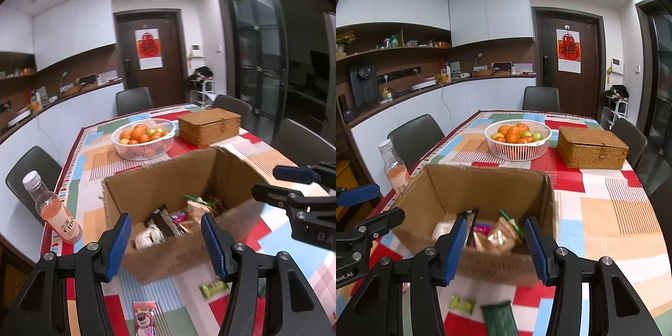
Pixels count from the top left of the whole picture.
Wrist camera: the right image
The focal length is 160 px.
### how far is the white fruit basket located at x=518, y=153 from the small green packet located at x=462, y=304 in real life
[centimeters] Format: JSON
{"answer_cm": 45.1}

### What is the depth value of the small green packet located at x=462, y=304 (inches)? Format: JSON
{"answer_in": 7.4}

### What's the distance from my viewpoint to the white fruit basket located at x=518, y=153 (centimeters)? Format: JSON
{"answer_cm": 52.5}

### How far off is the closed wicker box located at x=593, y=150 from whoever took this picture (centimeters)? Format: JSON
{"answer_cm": 46.2}

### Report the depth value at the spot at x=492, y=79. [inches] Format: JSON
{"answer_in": 68.7}

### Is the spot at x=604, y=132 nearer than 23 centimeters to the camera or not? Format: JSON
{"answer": false}

